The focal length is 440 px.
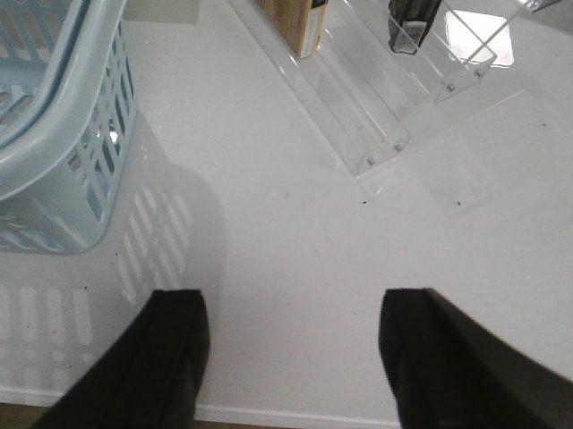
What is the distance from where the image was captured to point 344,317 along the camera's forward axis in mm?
356

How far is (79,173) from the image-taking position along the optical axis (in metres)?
0.27

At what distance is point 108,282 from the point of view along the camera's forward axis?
0.35m

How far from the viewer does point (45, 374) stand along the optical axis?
0.32m

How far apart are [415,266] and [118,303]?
0.804ft

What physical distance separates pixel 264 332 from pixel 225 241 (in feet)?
0.27

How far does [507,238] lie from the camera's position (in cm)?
40.0

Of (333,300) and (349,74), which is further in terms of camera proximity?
(349,74)

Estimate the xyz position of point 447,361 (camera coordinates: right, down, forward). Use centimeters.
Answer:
(3.2, 3.1, 8.6)

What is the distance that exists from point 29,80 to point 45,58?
31 mm

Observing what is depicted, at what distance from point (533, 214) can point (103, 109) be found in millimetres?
377

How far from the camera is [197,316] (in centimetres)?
10.2

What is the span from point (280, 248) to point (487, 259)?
0.18m

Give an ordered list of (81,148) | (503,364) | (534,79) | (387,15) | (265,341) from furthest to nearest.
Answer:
(534,79) → (387,15) → (265,341) → (81,148) → (503,364)

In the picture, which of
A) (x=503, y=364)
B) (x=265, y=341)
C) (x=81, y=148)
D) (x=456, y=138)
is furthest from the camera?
(x=456, y=138)

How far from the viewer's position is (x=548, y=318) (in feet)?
1.22

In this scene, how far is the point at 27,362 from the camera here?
32.0 cm

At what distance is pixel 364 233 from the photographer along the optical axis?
0.39m

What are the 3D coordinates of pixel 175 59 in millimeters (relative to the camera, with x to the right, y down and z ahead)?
(-109, -146, 448)

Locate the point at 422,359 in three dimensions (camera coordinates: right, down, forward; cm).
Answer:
(2.7, 3.1, 8.7)

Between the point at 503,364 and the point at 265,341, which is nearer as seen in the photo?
the point at 503,364

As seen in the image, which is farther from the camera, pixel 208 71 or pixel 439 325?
pixel 208 71

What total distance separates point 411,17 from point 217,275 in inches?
9.99
